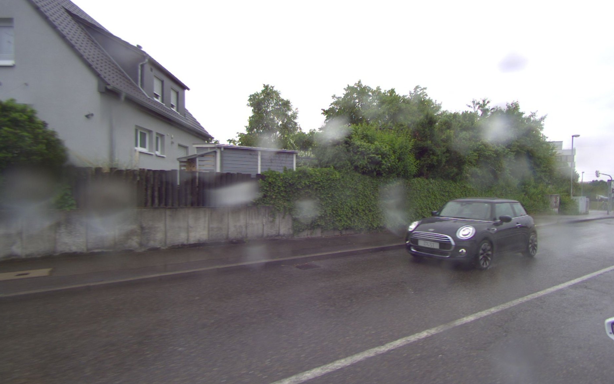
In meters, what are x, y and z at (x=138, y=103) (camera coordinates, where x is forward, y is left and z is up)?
(11.05, 5.76, 2.91)

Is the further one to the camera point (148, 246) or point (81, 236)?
point (148, 246)

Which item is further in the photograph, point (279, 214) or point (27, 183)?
point (279, 214)

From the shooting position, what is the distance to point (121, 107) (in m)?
10.4

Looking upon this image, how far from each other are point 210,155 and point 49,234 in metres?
3.61

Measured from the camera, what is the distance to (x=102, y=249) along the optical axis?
22.1 feet

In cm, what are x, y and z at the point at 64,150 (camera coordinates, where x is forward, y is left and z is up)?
(669, 501, 83)

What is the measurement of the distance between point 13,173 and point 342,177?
772 cm

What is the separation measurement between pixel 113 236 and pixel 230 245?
101 inches

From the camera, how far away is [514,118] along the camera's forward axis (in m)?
28.5

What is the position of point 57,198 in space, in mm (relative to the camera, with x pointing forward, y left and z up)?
(6271, 4821, -129)

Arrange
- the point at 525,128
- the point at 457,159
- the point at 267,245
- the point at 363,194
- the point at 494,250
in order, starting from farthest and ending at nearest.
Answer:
the point at 525,128 > the point at 457,159 > the point at 363,194 > the point at 267,245 > the point at 494,250

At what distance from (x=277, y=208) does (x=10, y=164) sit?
5.63 metres

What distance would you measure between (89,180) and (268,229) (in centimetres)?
422

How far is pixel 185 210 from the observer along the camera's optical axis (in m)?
7.63

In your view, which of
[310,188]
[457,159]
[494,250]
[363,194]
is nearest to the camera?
[494,250]

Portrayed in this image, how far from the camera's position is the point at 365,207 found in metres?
10.7

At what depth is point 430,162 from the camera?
43.4ft

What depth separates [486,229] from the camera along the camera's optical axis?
6909mm

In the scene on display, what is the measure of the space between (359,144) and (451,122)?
649 centimetres

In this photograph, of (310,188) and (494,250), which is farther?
(310,188)

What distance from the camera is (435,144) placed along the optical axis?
524 inches

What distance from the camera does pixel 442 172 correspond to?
1388 centimetres
